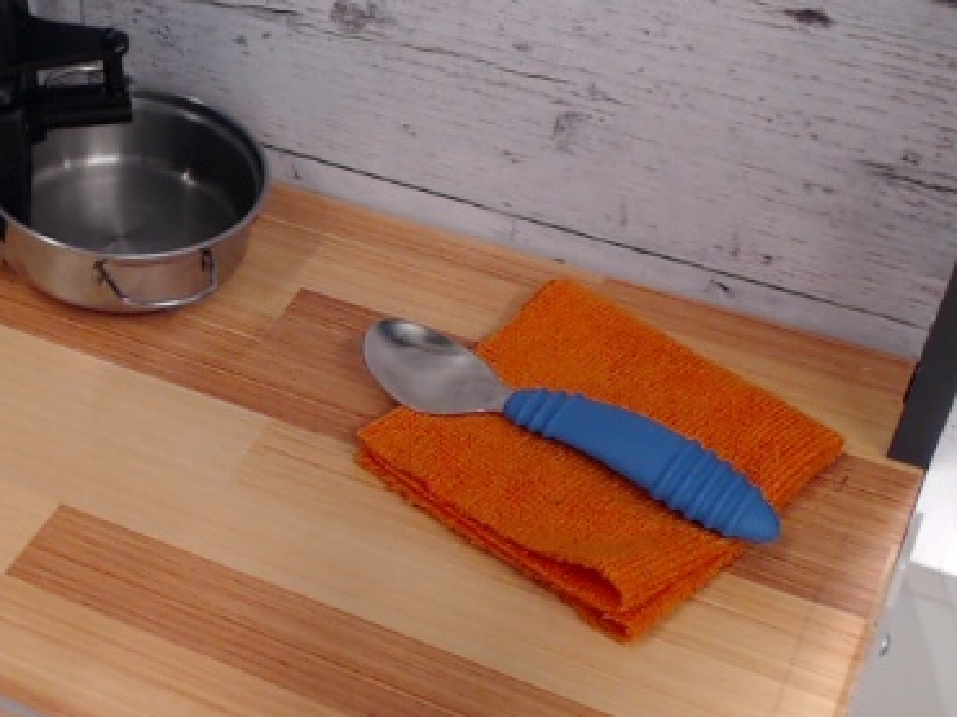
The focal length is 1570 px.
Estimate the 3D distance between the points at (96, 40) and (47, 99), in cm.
2.6
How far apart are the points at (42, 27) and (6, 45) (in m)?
0.02
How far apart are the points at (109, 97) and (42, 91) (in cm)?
2.2
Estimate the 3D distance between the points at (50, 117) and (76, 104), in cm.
1.0
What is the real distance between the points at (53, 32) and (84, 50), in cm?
1.5
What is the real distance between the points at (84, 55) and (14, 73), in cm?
2.3
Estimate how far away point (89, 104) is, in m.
0.51
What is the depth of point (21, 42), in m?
0.50
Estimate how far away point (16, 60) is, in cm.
49.4
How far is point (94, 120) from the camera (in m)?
0.52
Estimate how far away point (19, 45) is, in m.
0.50
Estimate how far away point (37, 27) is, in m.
0.51
